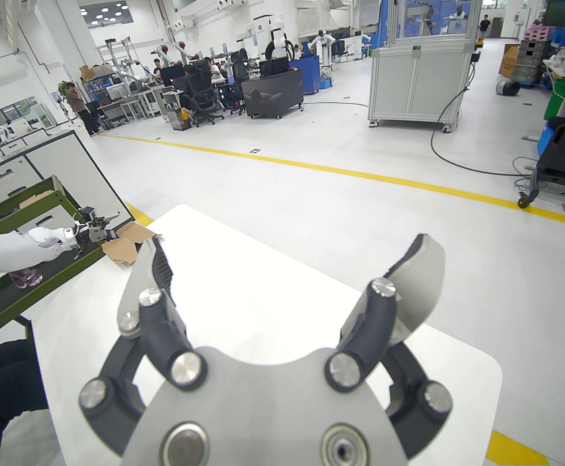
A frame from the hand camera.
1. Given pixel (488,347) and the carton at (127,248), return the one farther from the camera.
Pixel (488,347)
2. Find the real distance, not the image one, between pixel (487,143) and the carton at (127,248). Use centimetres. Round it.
331 centimetres
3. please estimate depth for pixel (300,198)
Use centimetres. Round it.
183 centimetres
